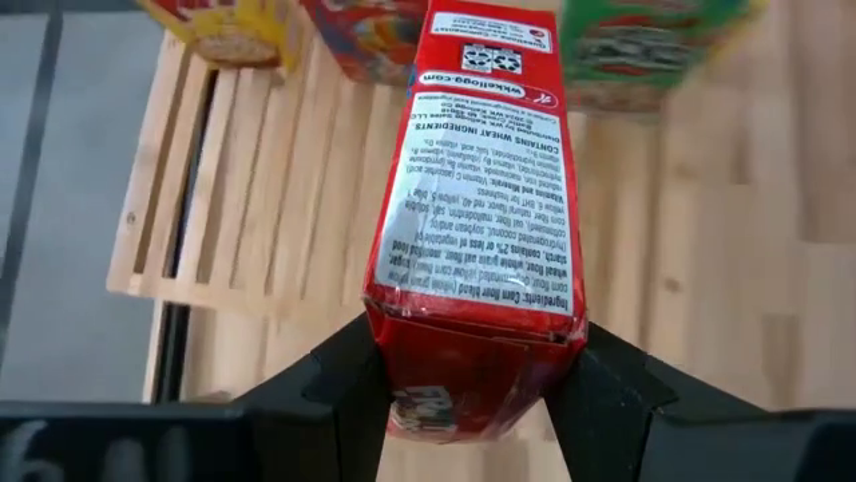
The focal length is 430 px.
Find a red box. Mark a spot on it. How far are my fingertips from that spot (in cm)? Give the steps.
Where the fingertips would meet: pixel (471, 320), depth ≈ 11.0 cm
Red box: pixel (462, 342), depth ≈ 7.6 cm
Ahead = object depth - fingertip depth = 7.6 - 11.0 = -3.4 cm
Right of the fingertips ≈ -0.5 cm
Down from the fingertips ≈ -0.2 cm
Straight-line distance = sqrt(ahead^2 + right^2 + down^2) = sqrt((-3.4)^2 + (-0.5)^2 + (-0.2)^2) = 3.4 cm
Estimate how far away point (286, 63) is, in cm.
31.4
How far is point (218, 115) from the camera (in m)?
0.326
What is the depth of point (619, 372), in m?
0.068
